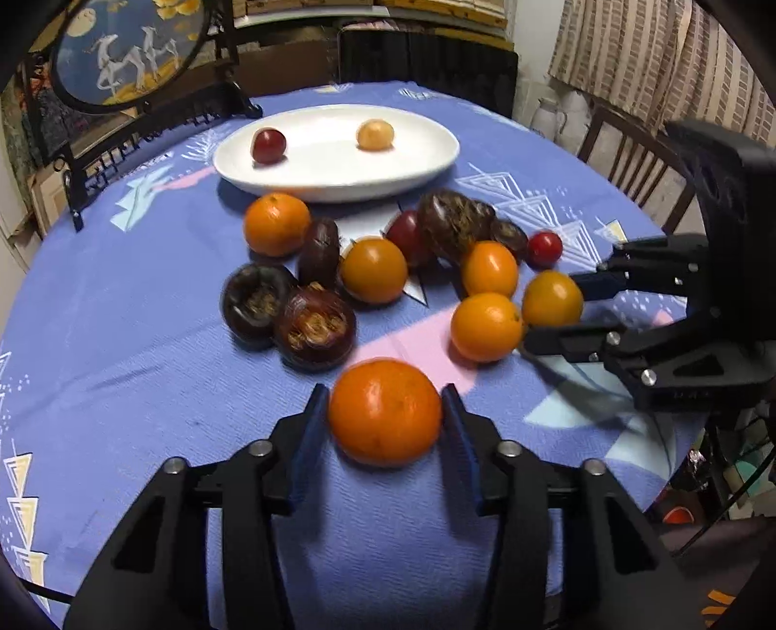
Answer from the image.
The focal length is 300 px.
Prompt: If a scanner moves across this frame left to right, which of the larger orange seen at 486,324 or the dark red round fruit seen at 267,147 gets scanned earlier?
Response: The dark red round fruit.

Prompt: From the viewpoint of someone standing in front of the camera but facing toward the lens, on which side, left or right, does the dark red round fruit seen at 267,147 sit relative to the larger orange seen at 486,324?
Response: Right.

